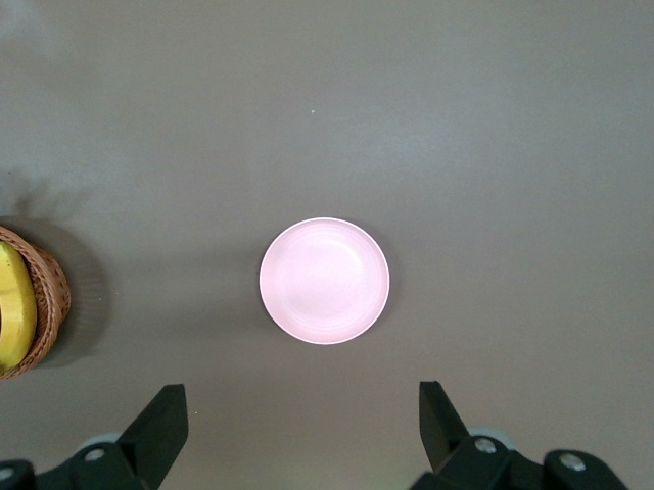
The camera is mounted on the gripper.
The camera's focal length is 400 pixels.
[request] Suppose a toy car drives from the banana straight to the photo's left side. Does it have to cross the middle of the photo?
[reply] no
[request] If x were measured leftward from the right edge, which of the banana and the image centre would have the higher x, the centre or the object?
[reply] the object
